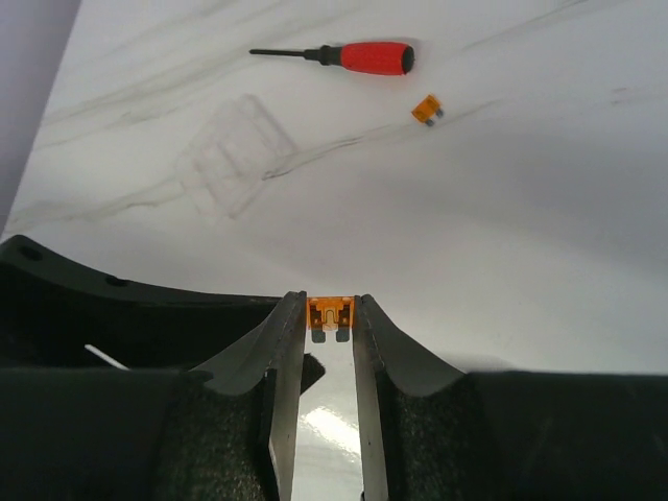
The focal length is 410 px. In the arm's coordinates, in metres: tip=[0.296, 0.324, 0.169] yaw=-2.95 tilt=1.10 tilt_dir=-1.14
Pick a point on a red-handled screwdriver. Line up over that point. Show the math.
Red-handled screwdriver: at (377, 57)
Going straight down, the gripper lands at: (321, 302)
Gap right in the image ≈ -0.021 m, after correcting for the viewing angle (in raw pixels, the point is right of the landing spot)
Gap up in the image ≈ 0.185 m
Image right, in the arm's axes = (cos(yaw), sin(yaw)) = (cos(-2.95), sin(-2.95)) = (-0.982, -0.190)
Image up, in the arm's axes = (-sin(yaw), cos(yaw)) = (0.190, -0.982)
Move = gap right * image right + gap up * image up = -0.021 * (-0.982, -0.190) + 0.185 * (0.190, -0.982) = (0.056, -0.178) m
Goal = tip + move = (0.296, 0.324) + (0.056, -0.178) = (0.352, 0.146) m
Distance to move = sqrt(0.056^2 + (-0.178)^2) = 0.187 m
Lined up before moving (within 0.02 m)? 0.187 >= 0.02, so no
